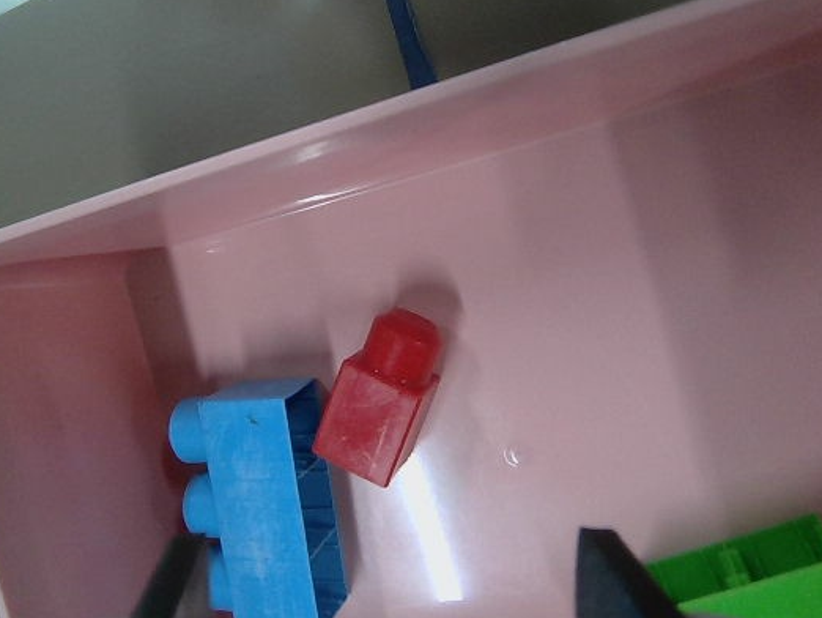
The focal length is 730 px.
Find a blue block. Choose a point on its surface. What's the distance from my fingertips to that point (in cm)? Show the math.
Where the fingertips would meet: pixel (389, 557), depth: about 16.0 cm
Blue block: pixel (260, 498), depth: about 28.7 cm
Forward = object depth - fingertip depth = 28.7 - 16.0 = 12.7 cm
Right of the fingertips: about -4.1 cm
Down from the fingertips: about 2.3 cm
Straight-line distance = sqrt(forward^2 + right^2 + down^2) = sqrt(12.7^2 + (-4.1)^2 + 2.3^2) = 13.5 cm
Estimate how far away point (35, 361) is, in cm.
27.6
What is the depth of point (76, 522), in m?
0.278
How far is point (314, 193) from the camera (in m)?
0.279
